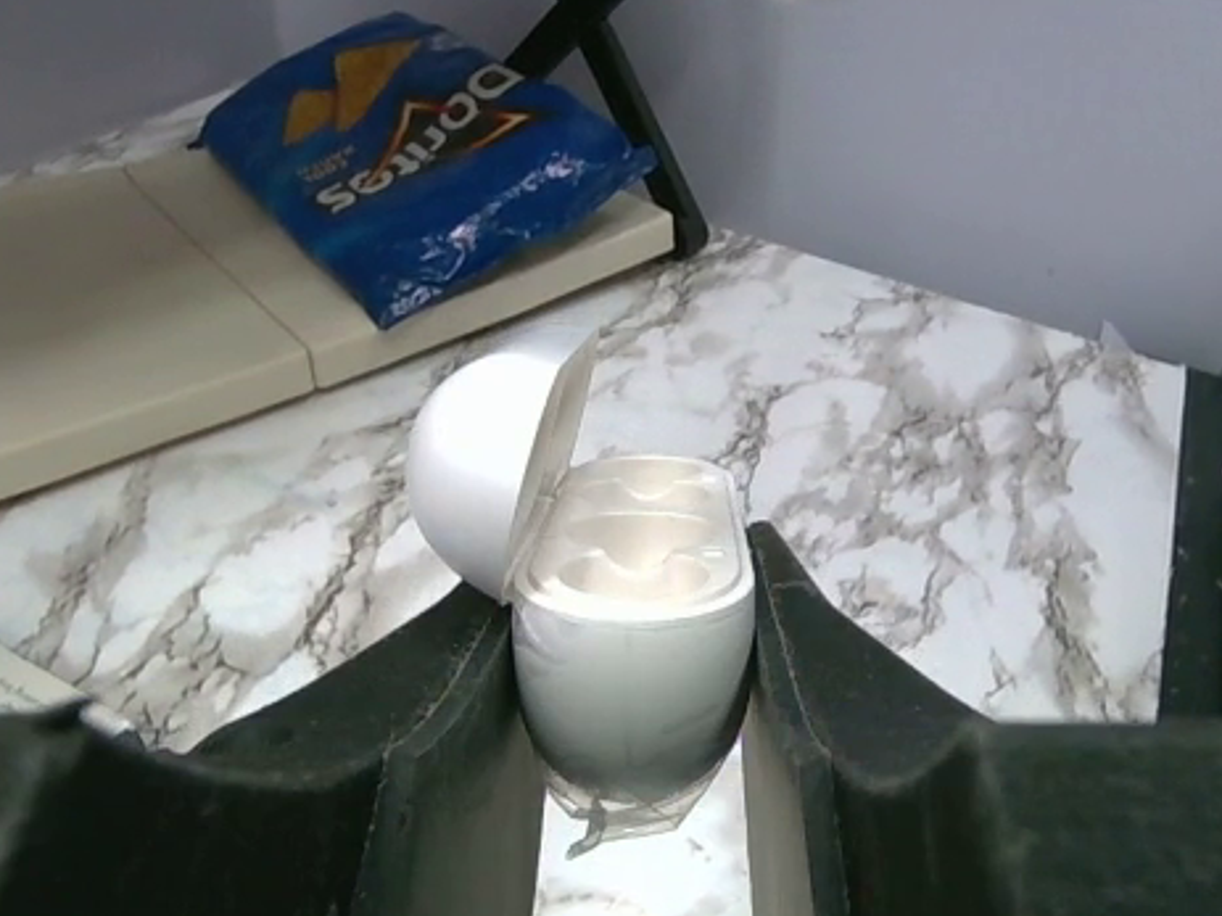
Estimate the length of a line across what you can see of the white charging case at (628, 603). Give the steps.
Physical span ≈ 4.7 cm
Opposite edges: (495, 352), (716, 767)
Span in pixels = √((716 − 495)² + (767 − 352)²) = 470 px
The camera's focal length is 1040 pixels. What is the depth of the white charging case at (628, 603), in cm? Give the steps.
Depth = focal length × physical span ÷ span in pixels = 1040 × 4.7 ÷ 470 = 10.4 cm
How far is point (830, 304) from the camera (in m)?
0.624
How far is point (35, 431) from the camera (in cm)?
41.5
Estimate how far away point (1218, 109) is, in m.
0.576
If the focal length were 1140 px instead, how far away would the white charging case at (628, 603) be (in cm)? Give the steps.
Depth = focal length × physical span ÷ span in pixels = 1140 × 4.7 ÷ 470 = 11.4 cm
